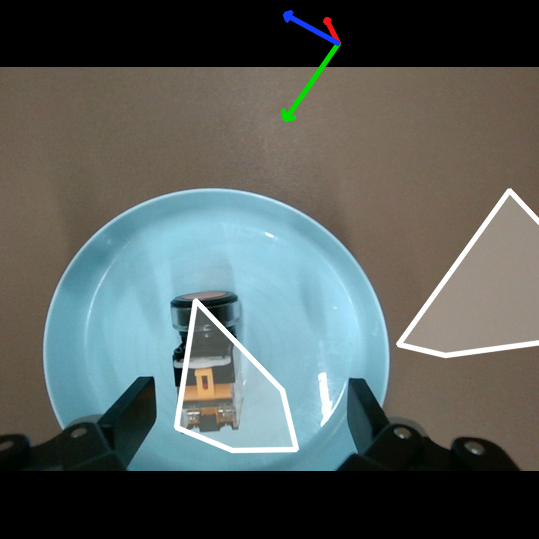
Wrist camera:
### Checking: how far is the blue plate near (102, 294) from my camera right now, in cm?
That's 18.4 cm.

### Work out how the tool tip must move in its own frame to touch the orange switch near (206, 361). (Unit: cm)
Approximately 2.2 cm to the left, 2.0 cm up and 0.5 cm back.

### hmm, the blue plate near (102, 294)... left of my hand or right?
left

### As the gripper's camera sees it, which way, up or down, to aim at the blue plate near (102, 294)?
In the picture, up.

